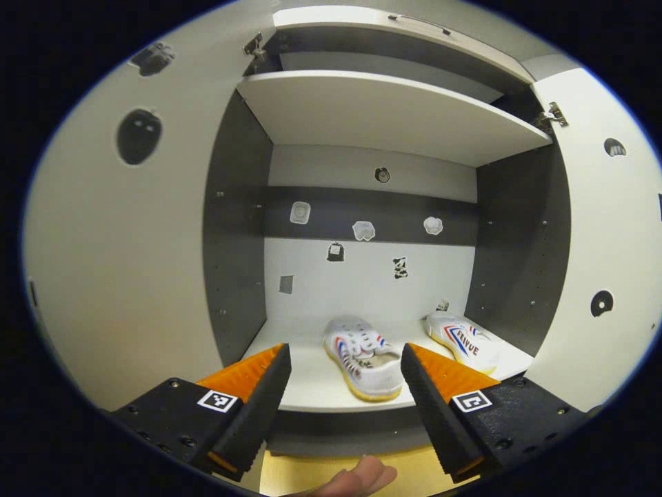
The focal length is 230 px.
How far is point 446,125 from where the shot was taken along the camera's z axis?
263mm

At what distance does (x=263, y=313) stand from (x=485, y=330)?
0.47 metres

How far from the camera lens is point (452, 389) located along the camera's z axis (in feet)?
0.24

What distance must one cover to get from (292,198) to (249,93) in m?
0.25

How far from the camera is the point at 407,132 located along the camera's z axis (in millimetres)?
321

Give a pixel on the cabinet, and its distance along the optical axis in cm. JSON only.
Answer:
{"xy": [389, 117], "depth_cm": 27.9}

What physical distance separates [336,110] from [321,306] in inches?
16.18

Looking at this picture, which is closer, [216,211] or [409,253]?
[216,211]

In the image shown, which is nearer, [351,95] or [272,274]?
[351,95]

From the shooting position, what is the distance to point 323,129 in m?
0.34

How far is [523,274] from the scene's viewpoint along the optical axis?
273 millimetres

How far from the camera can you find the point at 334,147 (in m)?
0.41

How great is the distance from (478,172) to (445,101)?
286 mm

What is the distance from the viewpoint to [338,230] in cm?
42.8

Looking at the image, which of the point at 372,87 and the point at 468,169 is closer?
the point at 372,87

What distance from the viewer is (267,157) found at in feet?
1.26

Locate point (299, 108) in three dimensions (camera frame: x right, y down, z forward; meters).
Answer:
(-0.051, -0.237, 0.264)

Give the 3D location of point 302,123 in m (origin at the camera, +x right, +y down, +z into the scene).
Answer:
(-0.053, -0.240, 0.318)
